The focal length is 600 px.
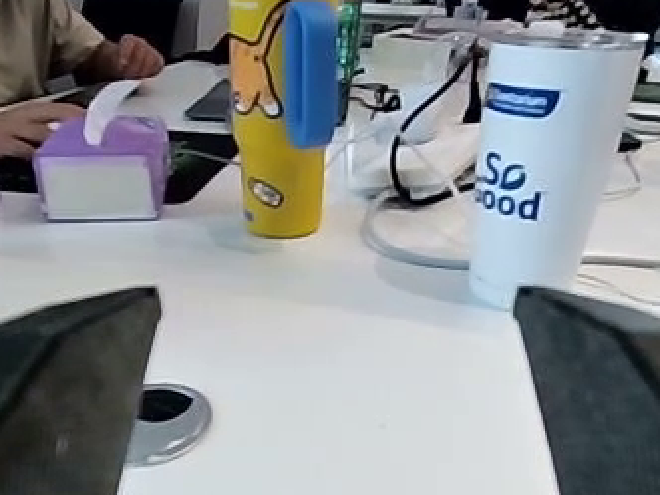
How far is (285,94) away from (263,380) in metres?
0.233

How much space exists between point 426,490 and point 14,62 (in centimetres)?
108.2

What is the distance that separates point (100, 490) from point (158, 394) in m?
0.237

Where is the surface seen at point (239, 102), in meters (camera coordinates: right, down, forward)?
(-0.071, -0.113, 0.480)

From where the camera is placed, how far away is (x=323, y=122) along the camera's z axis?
0.433 meters

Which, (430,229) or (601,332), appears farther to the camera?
(430,229)

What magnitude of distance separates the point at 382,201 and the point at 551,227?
0.247 meters

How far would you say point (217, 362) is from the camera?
33.6 centimetres

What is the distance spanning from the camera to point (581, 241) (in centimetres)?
39.1

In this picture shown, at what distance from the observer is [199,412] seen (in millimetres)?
291

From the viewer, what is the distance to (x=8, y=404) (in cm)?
6.1

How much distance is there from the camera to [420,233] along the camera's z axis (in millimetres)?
529

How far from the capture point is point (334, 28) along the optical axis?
0.411m

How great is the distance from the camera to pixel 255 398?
308mm

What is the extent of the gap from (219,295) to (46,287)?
0.397 ft

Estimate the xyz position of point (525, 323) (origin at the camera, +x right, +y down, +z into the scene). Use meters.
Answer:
(0.032, 0.012, 0.099)

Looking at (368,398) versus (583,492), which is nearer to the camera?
(583,492)

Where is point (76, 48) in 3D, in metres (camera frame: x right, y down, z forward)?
(-0.499, -0.389, 1.205)

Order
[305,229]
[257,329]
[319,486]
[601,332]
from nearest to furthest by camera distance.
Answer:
[601,332] < [319,486] < [257,329] < [305,229]

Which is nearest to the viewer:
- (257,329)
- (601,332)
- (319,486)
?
(601,332)

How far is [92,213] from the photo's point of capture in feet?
1.738

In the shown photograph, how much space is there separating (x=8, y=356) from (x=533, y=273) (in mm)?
364

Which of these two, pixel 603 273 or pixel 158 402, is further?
pixel 603 273
